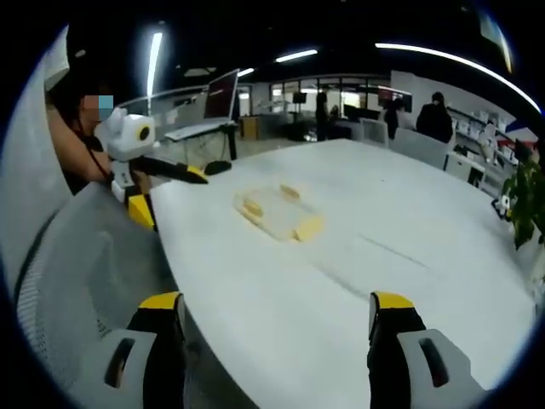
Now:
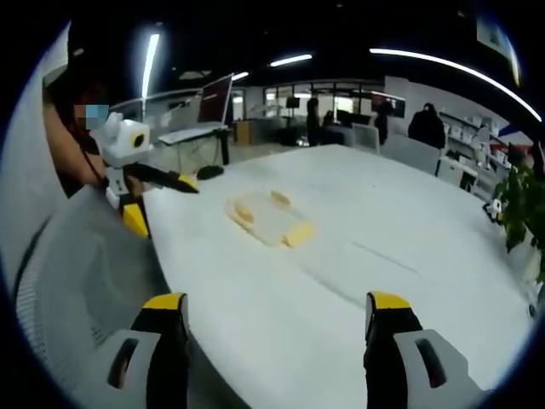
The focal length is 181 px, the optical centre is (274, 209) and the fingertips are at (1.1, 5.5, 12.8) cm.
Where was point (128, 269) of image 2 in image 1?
[134, 265]
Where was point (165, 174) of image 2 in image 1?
[173, 166]
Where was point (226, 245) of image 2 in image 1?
[234, 240]
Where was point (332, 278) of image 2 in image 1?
[342, 273]
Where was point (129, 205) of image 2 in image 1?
[135, 197]
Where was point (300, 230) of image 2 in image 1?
[310, 224]
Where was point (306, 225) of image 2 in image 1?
[315, 219]
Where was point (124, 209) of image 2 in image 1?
[129, 200]
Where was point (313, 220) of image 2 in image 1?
[323, 214]
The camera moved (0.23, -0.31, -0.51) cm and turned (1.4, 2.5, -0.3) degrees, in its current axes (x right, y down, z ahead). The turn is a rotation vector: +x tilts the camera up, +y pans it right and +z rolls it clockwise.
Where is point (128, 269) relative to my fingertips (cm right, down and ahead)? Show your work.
Match in image 1: (134, 265)
Lens distortion: too large to triangulate
Estimated depth ≈ 21.0 cm
Right of the camera ≈ -24.0 cm
Down from the camera ≈ 9.9 cm
Offset = (right, down, depth) - fingertips = (-24.0, 9.9, 21.0) - (1.1, 5.5, 12.8) = (-25.1, 4.4, 8.2) cm
Between the fingers? no
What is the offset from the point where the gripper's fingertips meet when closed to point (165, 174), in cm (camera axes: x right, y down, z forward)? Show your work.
Match in image 1: (173, 166)
Lens distortion: too large to triangulate
Estimated depth ≈ 26.4 cm
Right of the camera ≈ -18.7 cm
Down from the camera ≈ -6.0 cm
Offset = (right, down, depth) - fingertips = (-18.7, -6.0, 26.4) - (1.1, 5.5, 12.8) = (-19.8, -11.5, 13.6) cm
Between the fingers? no
